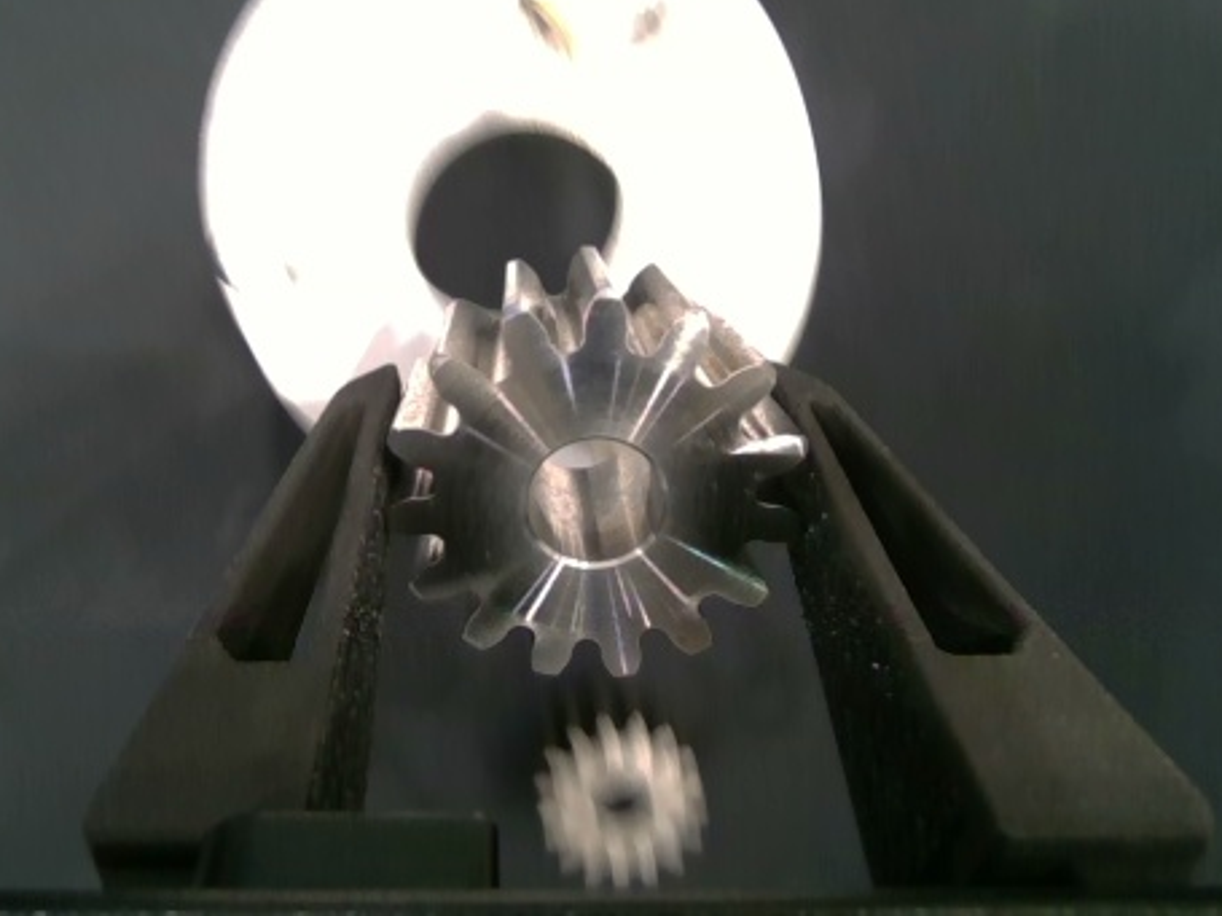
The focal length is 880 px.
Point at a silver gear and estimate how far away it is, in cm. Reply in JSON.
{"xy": [589, 431], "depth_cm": 10.0}
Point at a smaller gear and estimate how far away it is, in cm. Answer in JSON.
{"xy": [621, 785], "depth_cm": 21.8}
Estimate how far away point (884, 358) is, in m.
0.213
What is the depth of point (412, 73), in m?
0.190
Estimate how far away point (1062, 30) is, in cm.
19.5
